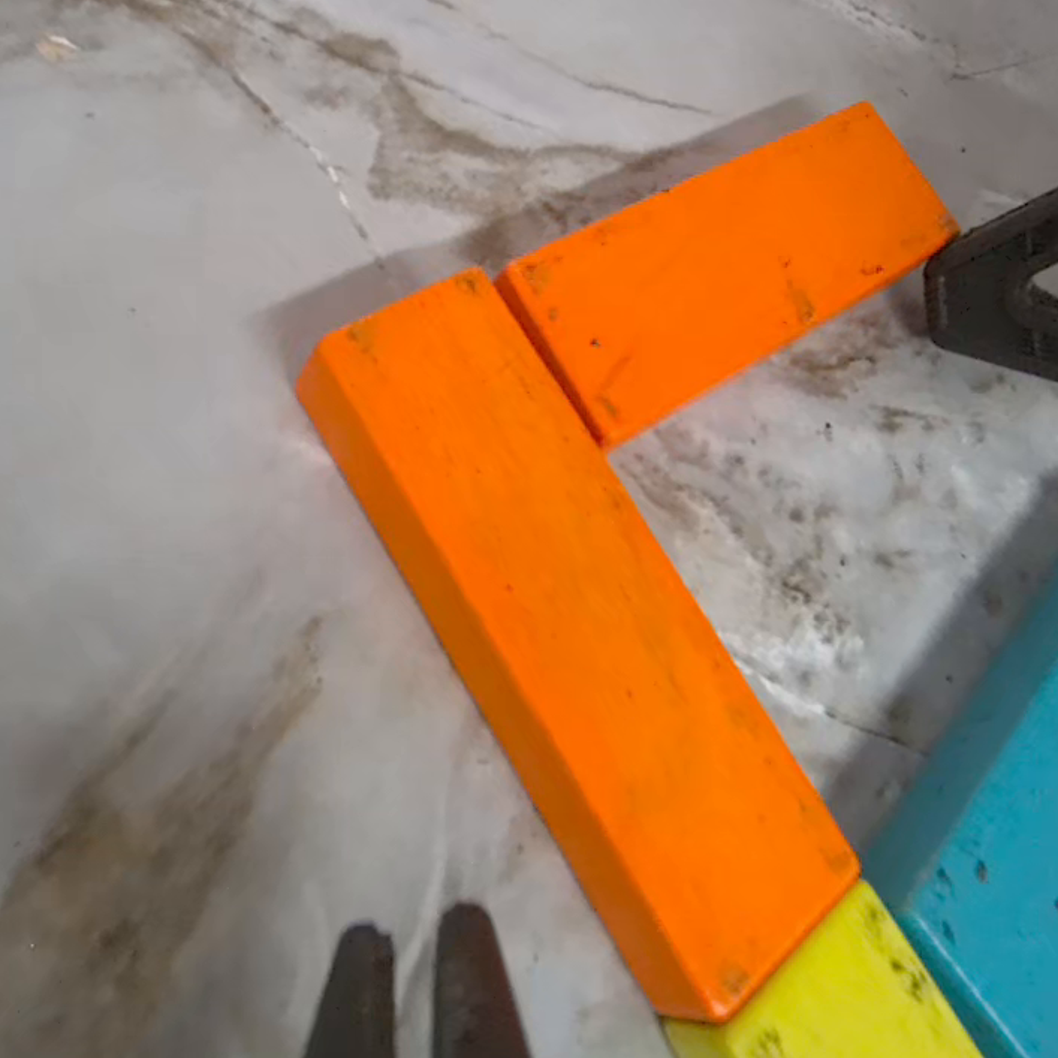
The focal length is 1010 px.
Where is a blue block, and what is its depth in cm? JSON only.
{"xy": [1039, 834], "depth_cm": 13.6}
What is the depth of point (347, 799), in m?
0.124
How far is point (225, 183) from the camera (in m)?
0.151
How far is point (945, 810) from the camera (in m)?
0.137
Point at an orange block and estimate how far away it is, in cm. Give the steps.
Pixel: (689, 822)
Edge pixels: (479, 707), (679, 582)
Span in the image = √((679 - 479)² + (707 - 582)²) = 236 px
Real span ≈ 3.0 cm
Depth = focal length · real span / span in the image = 1010 · 3.0 / 236 = 12.8 cm
